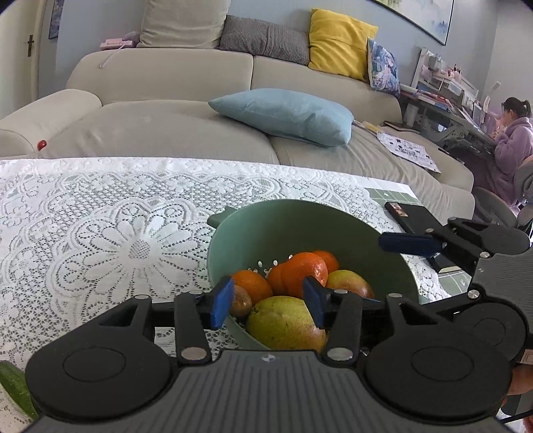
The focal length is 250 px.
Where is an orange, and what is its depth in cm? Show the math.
Position in the image: (302, 265)
Opposite edges: (284, 284), (325, 262)
Size in pixels = √((325 − 284)² + (284 − 262)²) = 47 px
Actual size ≈ 4.2 cm
Depth = focal length × actual size / size in pixels = 250 × 4.2 / 47 = 22.3 cm
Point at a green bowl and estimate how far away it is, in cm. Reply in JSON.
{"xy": [265, 232], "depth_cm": 27.5}
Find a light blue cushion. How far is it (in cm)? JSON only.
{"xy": [300, 116], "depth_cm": 68.1}
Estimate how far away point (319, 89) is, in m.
1.168
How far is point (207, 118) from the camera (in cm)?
72.7
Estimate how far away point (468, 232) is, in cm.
14.1
